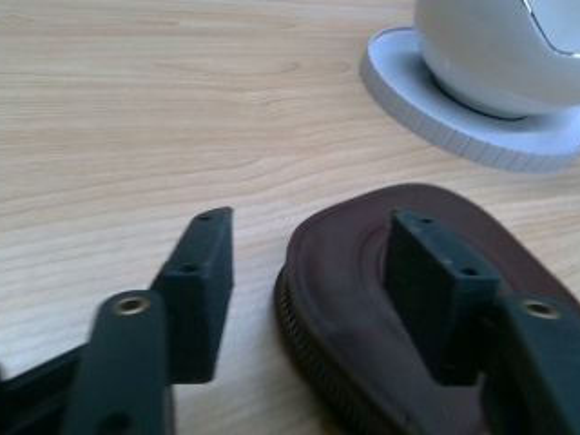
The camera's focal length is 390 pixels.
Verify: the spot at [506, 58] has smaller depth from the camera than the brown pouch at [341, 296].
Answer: No.
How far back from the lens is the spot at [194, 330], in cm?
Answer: 7.5
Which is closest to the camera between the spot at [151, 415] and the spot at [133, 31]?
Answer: spot at [151, 415]
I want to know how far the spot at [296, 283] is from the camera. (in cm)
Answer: 12.6
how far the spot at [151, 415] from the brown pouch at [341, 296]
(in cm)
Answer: 8.6
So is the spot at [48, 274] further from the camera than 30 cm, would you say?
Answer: No.
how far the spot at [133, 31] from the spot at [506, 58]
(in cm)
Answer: 23.0
